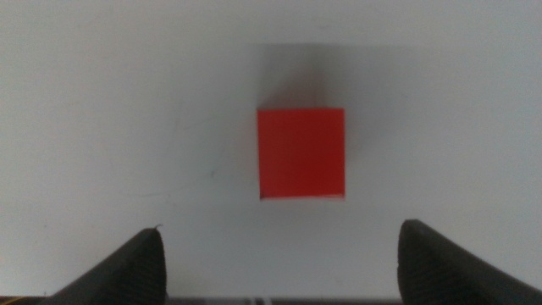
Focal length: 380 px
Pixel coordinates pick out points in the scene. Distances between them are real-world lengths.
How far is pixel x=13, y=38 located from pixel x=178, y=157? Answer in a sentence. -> It comes to 126 millimetres.
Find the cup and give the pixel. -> I don't see any cup in this image.
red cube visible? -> yes
